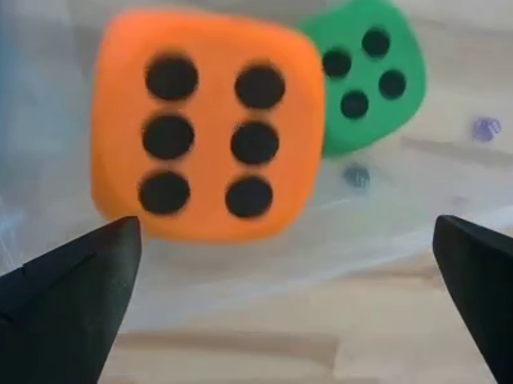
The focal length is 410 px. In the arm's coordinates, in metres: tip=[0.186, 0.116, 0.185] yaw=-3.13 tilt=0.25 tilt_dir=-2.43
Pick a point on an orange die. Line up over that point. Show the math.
Orange die: pixel (205, 123)
Going straight down, the gripper lands at: (262, 194)
Offset right in the image ≈ -0.019 m
Offset up in the image ≈ 0.025 m
Image right, in the arm's axes = (cos(yaw), sin(yaw)) = (cos(-3.13), sin(-3.13)) = (-1.000, -0.012)
Image up, in the arm's axes = (-sin(yaw), cos(yaw)) = (0.012, -1.000)
Move = offset right × image right + offset up × image up = -0.019 × (-1.000, -0.012) + 0.025 × (0.012, -1.000) = (0.019, -0.025) m
Goal = tip + move = (0.186, 0.116) + (0.019, -0.025) = (0.205, 0.091) m
Distance to move = √(0.019² + (-0.025)²) = 0.031 m
Lined up before the move (within 0.02 m)? 0.031 ≥ 0.02, so no
